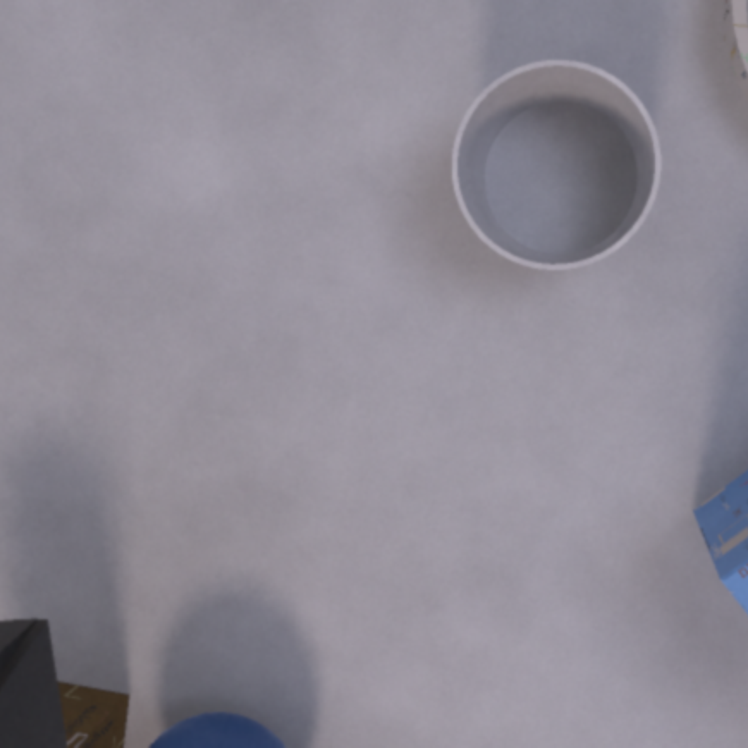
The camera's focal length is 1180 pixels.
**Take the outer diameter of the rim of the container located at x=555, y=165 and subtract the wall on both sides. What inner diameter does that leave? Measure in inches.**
about 2.2 in

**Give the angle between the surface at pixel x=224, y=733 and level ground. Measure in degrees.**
about 77°

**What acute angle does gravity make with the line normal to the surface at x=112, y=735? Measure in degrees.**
about 90°

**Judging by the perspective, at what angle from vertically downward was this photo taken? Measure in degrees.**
about 12°

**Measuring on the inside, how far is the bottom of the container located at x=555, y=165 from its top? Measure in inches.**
about 2.1 in

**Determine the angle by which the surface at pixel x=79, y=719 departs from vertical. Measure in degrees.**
about 0°

